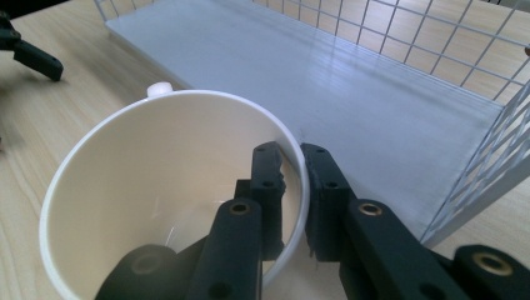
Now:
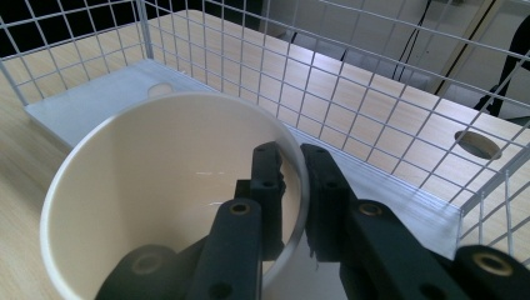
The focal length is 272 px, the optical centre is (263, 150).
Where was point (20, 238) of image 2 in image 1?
[105, 110]
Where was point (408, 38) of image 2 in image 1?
out of view
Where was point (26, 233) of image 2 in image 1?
[109, 107]
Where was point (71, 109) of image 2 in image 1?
[139, 23]
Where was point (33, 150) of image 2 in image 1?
[112, 55]
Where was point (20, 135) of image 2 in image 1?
[103, 45]
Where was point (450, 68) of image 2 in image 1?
out of view
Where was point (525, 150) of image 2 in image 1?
out of view
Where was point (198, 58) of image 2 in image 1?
out of view
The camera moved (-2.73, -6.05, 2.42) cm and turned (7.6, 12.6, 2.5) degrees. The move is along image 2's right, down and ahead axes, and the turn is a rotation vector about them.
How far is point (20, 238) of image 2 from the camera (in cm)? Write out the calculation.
Same point in image 1: (105, 110)
Lens distortion: small
Corrected for the turn = (105, 110) rotated by (-7.6, -12.6, -2.5) degrees = (13, 152)
Parallax in y = 152 - 238 = -86 px
Pixels from centre = 152 - 150 = 2 px
Depth = (focal length * move down - pixels from centre * move ahead) / parallax = (272 * (-6.05) - 2 * 2.42) / (-86) = (-1645.6 - 4.84) / (-86) = -1650.44 / (-86) = 19.2 cm
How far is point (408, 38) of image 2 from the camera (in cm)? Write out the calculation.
Same point in image 1: out of view, so can't triangulate
Depth ~ 141.7 cm
